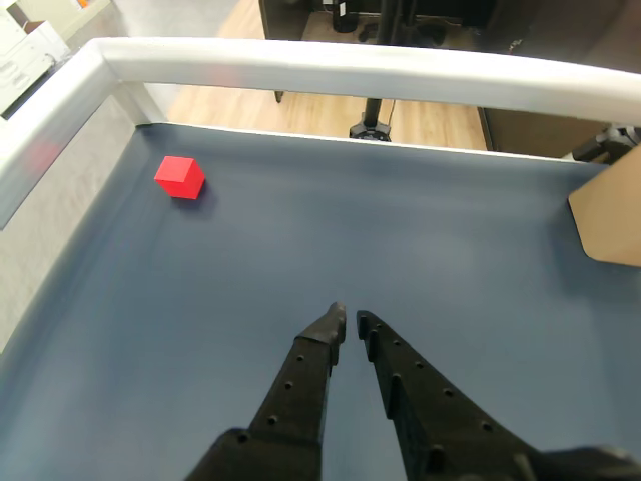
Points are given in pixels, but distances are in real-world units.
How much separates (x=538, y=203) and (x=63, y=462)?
41.9 cm

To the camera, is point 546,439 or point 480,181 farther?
point 480,181

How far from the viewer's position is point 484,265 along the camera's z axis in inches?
11.27

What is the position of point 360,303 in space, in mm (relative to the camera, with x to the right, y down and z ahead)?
(33, 46, 275)

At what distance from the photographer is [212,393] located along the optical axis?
247 mm

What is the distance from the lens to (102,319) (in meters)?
0.28

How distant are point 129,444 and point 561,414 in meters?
0.29

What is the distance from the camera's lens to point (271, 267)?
0.29m

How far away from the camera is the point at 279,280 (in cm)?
28.8

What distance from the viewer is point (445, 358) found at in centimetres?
25.2

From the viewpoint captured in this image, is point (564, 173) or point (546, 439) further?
point (564, 173)

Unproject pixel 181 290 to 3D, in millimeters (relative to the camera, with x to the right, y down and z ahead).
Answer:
(-112, 37, 287)

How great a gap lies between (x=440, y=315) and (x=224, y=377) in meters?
0.17

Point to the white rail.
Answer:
[331, 65]

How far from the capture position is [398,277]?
0.28m

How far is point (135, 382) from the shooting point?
253mm
